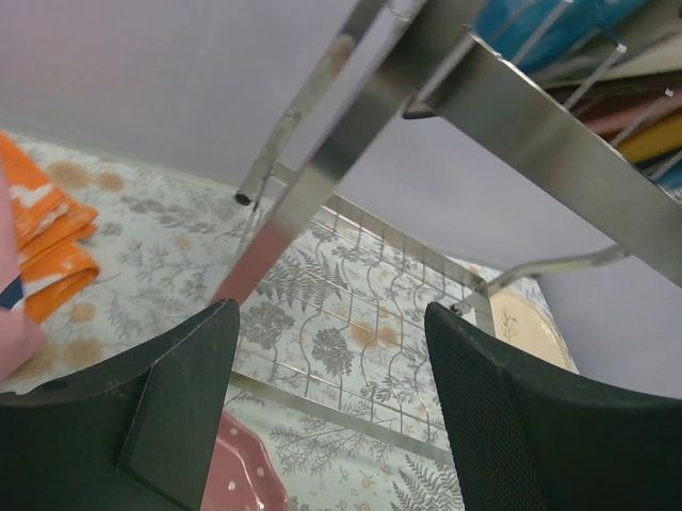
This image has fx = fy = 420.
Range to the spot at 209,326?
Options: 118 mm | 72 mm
118 mm
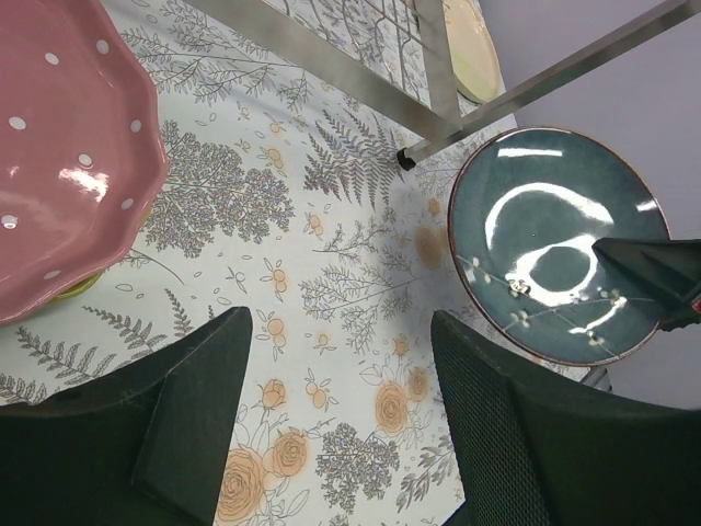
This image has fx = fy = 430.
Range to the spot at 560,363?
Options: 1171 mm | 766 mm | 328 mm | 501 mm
328 mm
